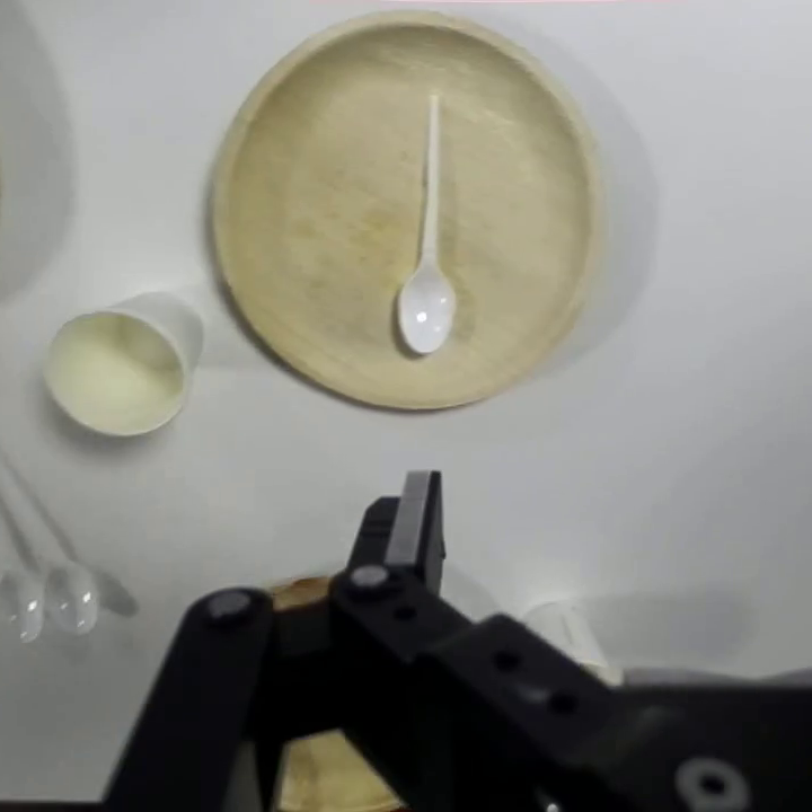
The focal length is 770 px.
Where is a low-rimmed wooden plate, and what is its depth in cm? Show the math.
Position in the image: (327, 224)
Endpoints: (239, 110), (580, 312)
Size in pixels = sqrt((580 - 239)^2 + (312 - 110)^2) = 396 px
True size ≈ 24.5 cm
Distance = focal length * true size / size in pixels = 770 * 24.5 / 396 = 47.6 cm
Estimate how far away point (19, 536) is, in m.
0.57
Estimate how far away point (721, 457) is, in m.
0.61
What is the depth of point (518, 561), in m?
0.62
